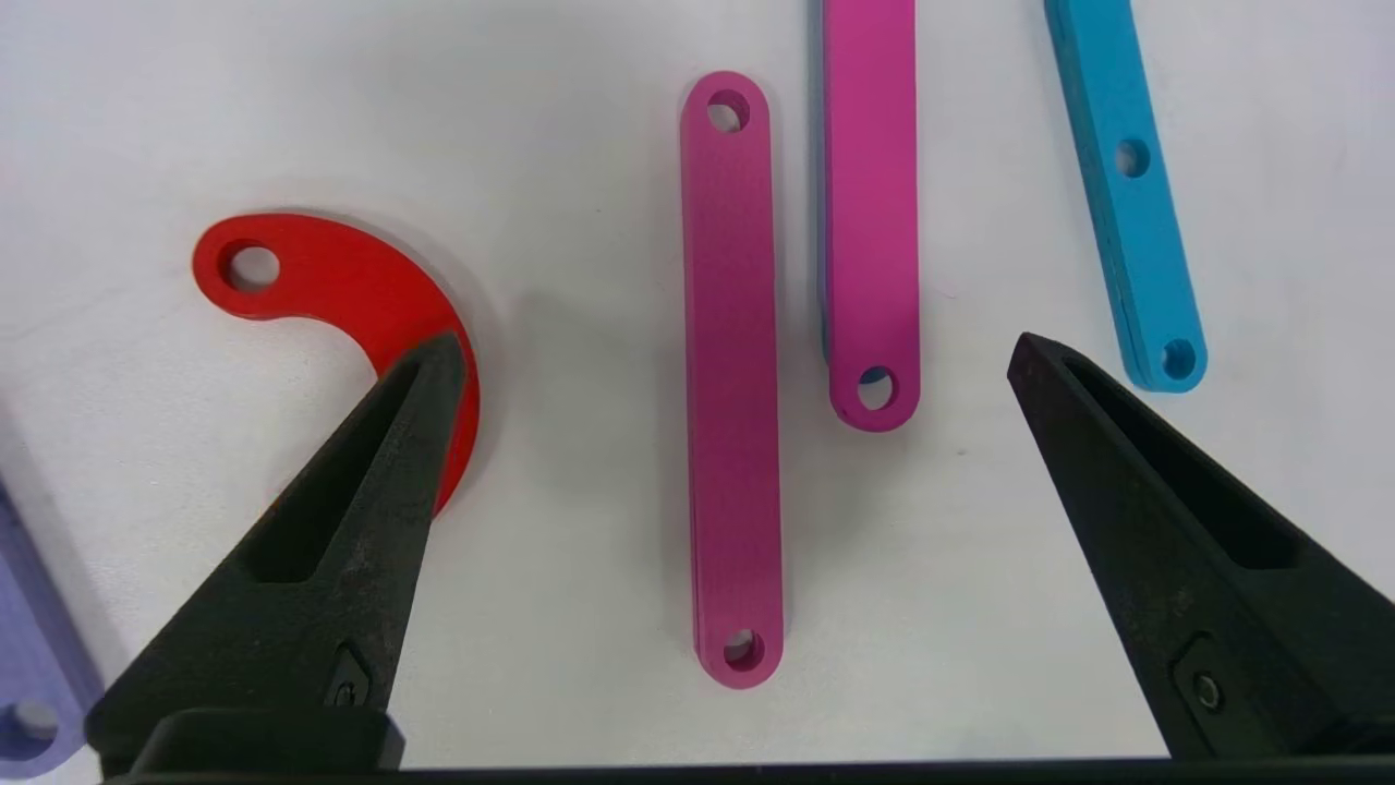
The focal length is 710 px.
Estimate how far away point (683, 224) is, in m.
0.149
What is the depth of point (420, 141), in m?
0.140
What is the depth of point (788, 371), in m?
0.156
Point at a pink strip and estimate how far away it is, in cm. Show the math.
Position in the image: (728, 214)
Edge pixels: (724, 72), (739, 687)
Apparent span = √((739 - 724)² + (687 - 72)²) = 615 px
Actual span ≈ 12.8 cm
Distance from the camera = focal length · actual span / apparent span = 710 · 12.8 / 615 = 14.8 cm
